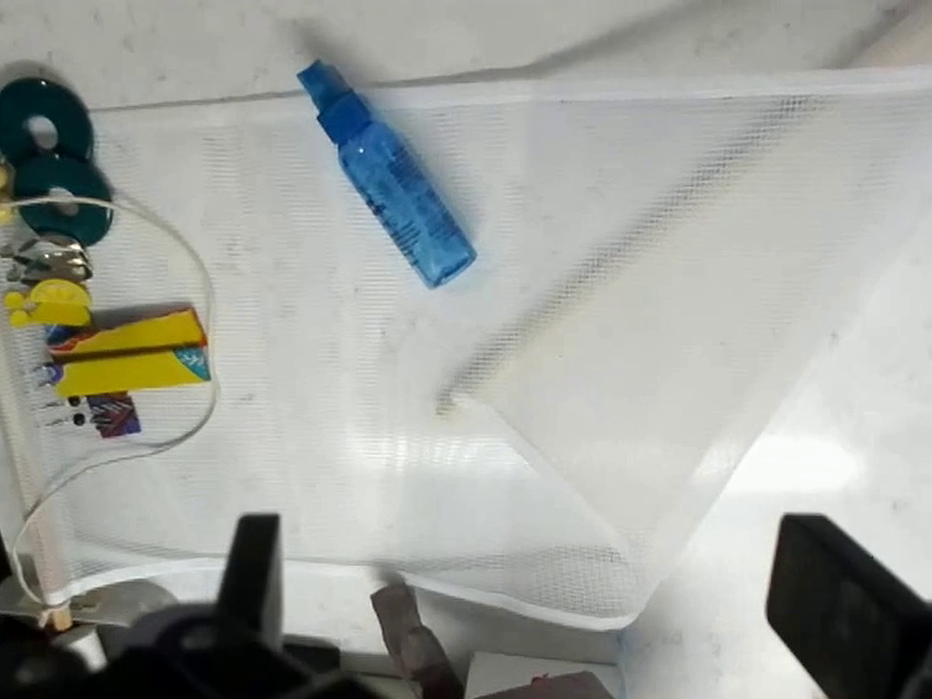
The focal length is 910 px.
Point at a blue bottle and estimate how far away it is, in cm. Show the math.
Pixel: (402, 192)
Endpoints: (310, 63), (456, 274)
Size in pixels = sqrt((456 - 310)**2 + (274 - 63)**2) = 257 px
Actual size ~ 12.5 cm
Depth = focal length * actual size / size in pixels = 910 * 12.5 / 257 = 44.3 cm
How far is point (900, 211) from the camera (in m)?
0.428
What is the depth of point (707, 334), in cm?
47.5
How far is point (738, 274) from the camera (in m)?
0.457
